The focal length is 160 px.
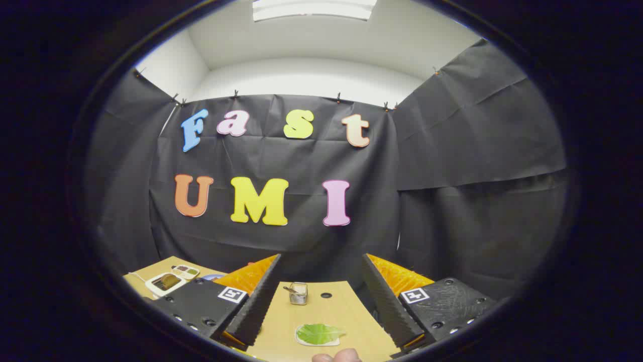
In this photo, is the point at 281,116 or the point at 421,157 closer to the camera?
the point at 421,157

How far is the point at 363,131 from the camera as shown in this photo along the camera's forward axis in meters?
1.044

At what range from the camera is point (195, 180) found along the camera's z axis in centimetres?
81.0

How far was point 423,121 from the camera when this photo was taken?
0.737m

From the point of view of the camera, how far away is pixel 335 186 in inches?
38.03

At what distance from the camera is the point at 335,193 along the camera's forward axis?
3.151 feet

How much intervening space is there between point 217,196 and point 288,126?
68.6 centimetres

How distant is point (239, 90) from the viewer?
37.58 inches

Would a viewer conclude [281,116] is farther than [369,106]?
No

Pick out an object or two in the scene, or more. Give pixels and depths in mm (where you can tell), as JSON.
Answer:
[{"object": "wooden table", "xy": [346, 306]}, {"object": "small metal holder", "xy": [298, 292], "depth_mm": 564}, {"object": "leafy greens", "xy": [319, 334]}]

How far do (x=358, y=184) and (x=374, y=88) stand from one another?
3.275ft

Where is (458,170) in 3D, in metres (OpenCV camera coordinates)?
(0.573, -0.066, 0.523)

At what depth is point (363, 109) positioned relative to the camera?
106.2 centimetres

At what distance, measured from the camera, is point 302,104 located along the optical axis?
1008mm

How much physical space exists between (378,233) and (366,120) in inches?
34.82

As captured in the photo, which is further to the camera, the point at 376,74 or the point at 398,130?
the point at 376,74

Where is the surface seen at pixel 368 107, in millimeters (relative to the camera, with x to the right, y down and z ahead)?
(322, -664, 1066)

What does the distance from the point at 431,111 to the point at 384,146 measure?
17.53 inches
